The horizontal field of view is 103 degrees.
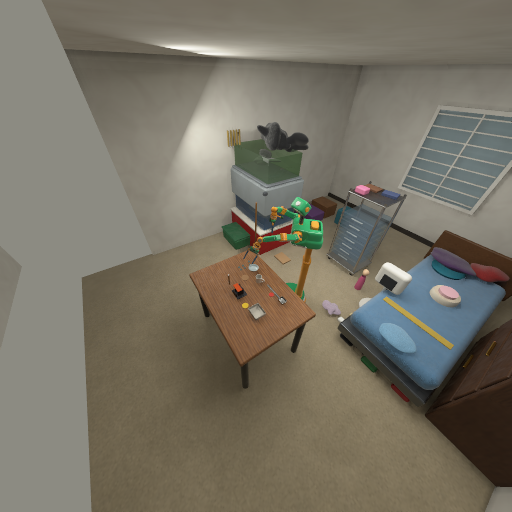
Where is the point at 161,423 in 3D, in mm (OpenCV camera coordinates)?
(-871, 1543, 1876)

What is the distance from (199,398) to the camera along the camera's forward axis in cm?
202.4

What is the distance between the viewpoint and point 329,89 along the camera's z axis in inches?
144.13

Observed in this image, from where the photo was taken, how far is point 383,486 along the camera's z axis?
1.611 m

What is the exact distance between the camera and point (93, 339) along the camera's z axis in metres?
2.448

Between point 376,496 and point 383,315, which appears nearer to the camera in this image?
point 376,496

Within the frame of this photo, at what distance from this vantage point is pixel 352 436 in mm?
1831

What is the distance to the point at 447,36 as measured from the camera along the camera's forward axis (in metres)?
0.903

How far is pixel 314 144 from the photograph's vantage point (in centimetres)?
419.7

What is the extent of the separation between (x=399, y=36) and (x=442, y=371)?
96.47 inches

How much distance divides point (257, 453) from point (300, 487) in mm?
388

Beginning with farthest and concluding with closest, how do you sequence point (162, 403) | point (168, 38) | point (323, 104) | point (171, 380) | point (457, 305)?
point (323, 104) > point (457, 305) > point (171, 380) > point (162, 403) > point (168, 38)

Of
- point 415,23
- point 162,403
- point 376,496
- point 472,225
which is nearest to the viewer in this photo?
point 415,23

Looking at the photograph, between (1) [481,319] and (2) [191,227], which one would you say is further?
(2) [191,227]

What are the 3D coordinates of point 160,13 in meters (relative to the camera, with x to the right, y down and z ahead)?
(-0.301, -0.764, 0.641)

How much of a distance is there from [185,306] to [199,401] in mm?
1169

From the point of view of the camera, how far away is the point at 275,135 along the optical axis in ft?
9.454

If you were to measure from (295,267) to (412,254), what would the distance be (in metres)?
2.224

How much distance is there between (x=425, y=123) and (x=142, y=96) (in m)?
4.219

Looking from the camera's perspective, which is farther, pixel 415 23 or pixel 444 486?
pixel 444 486

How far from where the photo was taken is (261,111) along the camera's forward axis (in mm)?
3209

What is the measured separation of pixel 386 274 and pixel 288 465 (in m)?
2.096

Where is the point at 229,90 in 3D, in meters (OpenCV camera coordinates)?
(-0.365, -2.278, 2.802)
